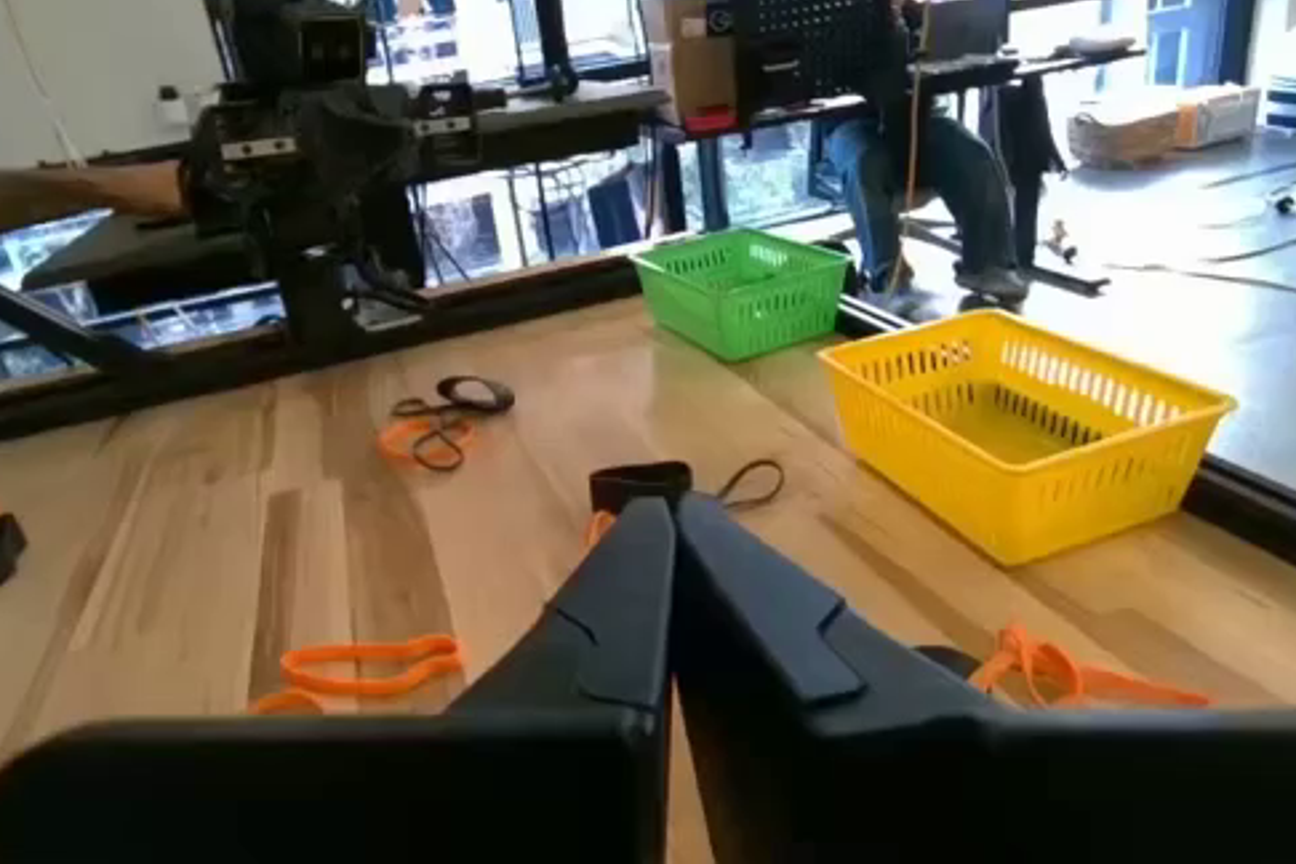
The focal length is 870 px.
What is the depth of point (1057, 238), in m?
3.310
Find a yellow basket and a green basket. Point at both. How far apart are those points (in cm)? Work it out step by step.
Yellow basket: at (1038, 436), depth ≈ 45.0 cm
Green basket: at (766, 292), depth ≈ 59.2 cm
Difference in the image plane ≈ 14.5 cm
Depth difference = 59.2 - 45.0 = 14.2 cm
Total distance = √(difference in the image plane² + depth difference²) = √(14.5² + 14.2²) = 20.3 cm
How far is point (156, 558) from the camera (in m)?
0.474
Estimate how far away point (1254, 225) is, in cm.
319.7
